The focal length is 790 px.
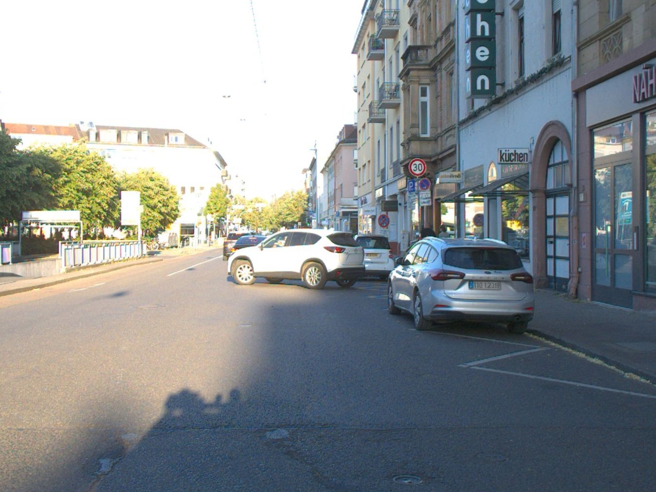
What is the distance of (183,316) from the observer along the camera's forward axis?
14368mm

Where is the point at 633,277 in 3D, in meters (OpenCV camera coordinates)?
(5.88, 0.57, 15.48)

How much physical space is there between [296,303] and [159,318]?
165 inches

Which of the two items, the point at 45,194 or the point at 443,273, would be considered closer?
the point at 443,273

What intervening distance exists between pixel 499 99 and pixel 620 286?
363 inches

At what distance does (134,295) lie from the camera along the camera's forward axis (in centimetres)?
1938

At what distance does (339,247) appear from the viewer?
73.5ft

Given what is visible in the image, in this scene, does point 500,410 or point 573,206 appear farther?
point 573,206

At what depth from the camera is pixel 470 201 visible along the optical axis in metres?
28.2

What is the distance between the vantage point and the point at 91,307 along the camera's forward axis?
16.4 m

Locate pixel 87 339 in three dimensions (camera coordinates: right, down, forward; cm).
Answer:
(-343, 126, 1117)

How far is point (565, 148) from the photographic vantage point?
19.4 metres

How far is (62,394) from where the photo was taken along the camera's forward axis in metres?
7.31

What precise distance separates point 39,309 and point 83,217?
4428cm

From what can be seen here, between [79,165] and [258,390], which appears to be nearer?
[258,390]

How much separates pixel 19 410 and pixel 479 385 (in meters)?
4.42

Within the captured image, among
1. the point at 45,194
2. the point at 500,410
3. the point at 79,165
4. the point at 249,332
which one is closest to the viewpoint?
the point at 500,410

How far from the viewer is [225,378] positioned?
817cm

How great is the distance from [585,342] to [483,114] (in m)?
16.1

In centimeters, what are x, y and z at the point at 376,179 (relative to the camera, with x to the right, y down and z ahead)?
(344, -454, 5659)

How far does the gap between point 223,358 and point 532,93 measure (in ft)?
47.3

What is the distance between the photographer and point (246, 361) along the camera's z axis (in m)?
9.34

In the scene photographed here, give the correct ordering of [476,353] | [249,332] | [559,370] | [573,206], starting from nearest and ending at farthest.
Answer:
[559,370] → [476,353] → [249,332] → [573,206]
